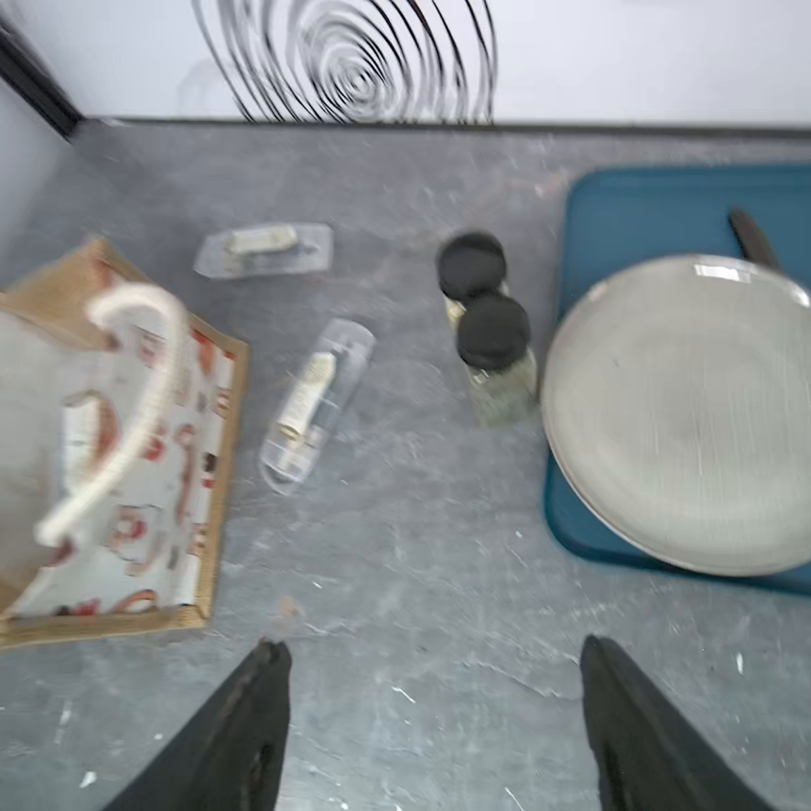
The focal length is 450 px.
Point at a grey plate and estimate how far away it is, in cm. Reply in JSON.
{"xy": [716, 403], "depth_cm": 30.9}
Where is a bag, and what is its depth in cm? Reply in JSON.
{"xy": [36, 480], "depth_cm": 34.1}
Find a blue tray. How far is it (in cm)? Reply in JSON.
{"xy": [644, 212], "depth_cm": 37.8}
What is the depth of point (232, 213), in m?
0.478
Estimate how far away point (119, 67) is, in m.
0.549
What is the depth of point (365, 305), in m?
0.406
